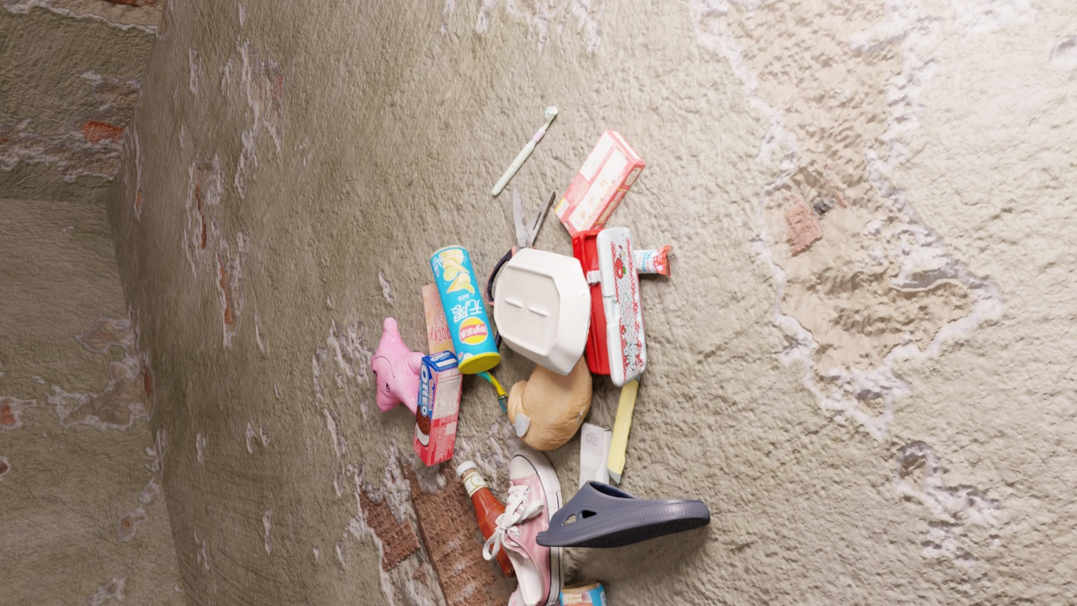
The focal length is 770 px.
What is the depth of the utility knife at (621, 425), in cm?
106.8
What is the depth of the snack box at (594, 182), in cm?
108.9
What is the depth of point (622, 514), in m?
0.991
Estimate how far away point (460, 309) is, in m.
1.252
